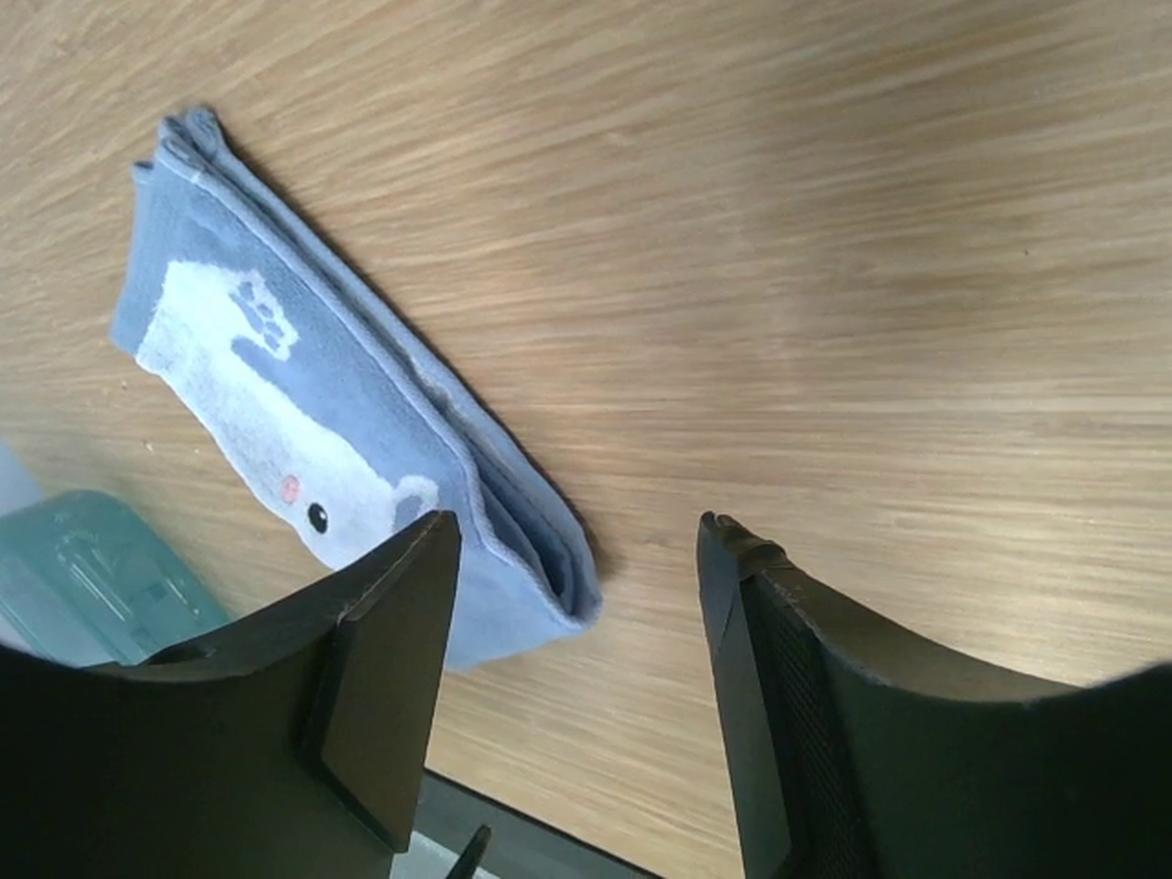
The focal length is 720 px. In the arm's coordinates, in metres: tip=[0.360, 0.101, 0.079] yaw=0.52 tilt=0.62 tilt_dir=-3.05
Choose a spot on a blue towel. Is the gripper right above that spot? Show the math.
Blue towel: at (336, 412)
Going straight down, the gripper lands at: (709, 387)
Error right in the image ≈ -0.143 m
Error up in the image ≈ -0.053 m
Image right, in the arm's axes = (cos(yaw), sin(yaw)) = (cos(0.52), sin(0.52)) = (0.868, 0.497)
Image up, in the arm's axes = (-sin(yaw), cos(yaw)) = (-0.497, 0.868)
Move = error right × image right + error up × image up = -0.143 × (0.868, 0.497) + (-0.053) × (-0.497, 0.868) = (-0.098, -0.117) m
New position = tip + move = (0.360, 0.101) + (-0.098, -0.117) = (0.262, -0.016) m
Length of the move = √((-0.098)² + (-0.117)²) = 0.153 m
Lined up (within 0.02 m)? 0.153 ≥ 0.02, so no
